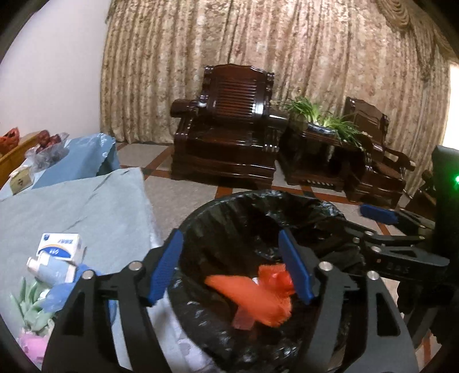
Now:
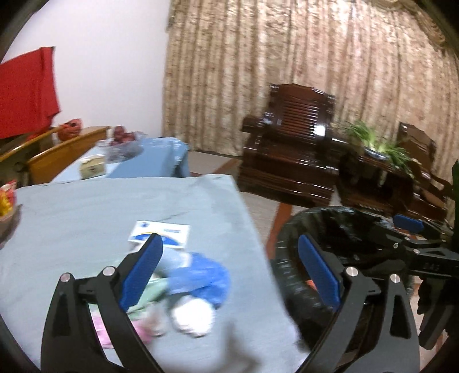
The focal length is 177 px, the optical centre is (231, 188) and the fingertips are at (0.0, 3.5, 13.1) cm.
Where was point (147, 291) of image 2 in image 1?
[31, 311]
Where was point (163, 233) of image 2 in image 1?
[60, 245]
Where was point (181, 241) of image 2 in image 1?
[71, 252]
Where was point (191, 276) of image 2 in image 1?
[64, 293]
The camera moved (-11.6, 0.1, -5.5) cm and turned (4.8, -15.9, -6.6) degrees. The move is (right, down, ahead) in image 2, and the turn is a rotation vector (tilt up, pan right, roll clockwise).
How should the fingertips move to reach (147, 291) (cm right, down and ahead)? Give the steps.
Same point in image 1: (31, 311)
Lens distortion: too large to triangulate
Estimated depth ≈ 18.2 cm
Right of the camera ≈ -10.8 cm
Down from the camera ≈ 13.2 cm
Offset = (right, down, depth) - fingertips = (-10.8, 13.2, 18.2) - (0.0, 3.5, 13.1) = (-10.8, 9.7, 5.1) cm
Between the fingers? no
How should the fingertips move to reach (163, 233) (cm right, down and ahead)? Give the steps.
Same point in image 1: (60, 245)
Lens distortion: too large to triangulate
Estimated depth ≈ 29.0 cm
Right of the camera ≈ -11.9 cm
Down from the camera ≈ 7.9 cm
Offset = (right, down, depth) - fingertips = (-11.9, 7.9, 29.0) - (0.0, 3.5, 13.1) = (-11.9, 4.4, 15.9) cm
Between the fingers? no
